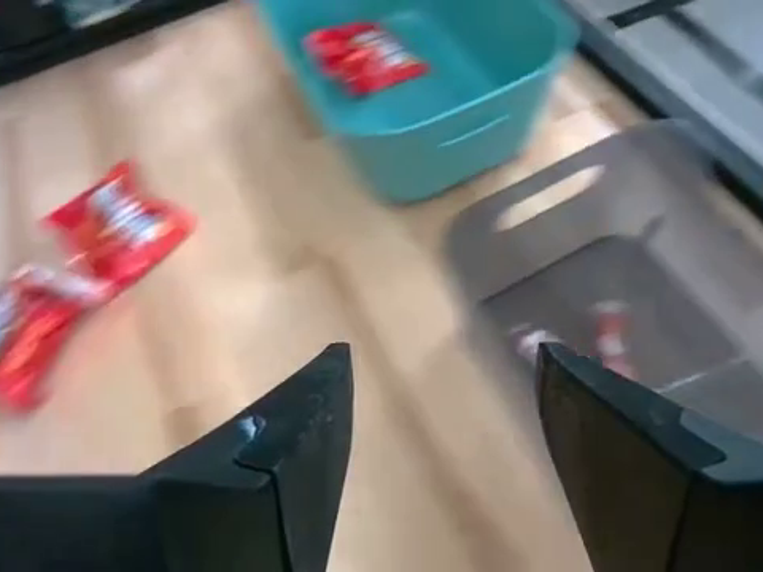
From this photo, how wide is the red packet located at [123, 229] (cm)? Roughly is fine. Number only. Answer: 6
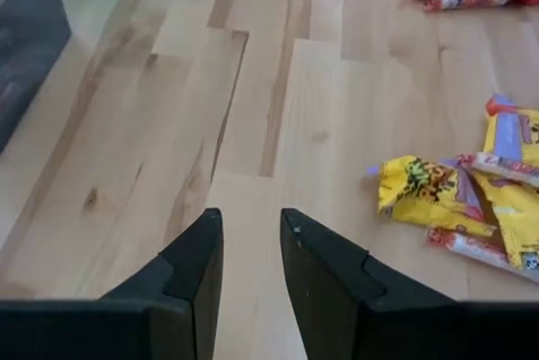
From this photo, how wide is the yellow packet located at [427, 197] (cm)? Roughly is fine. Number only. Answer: 4
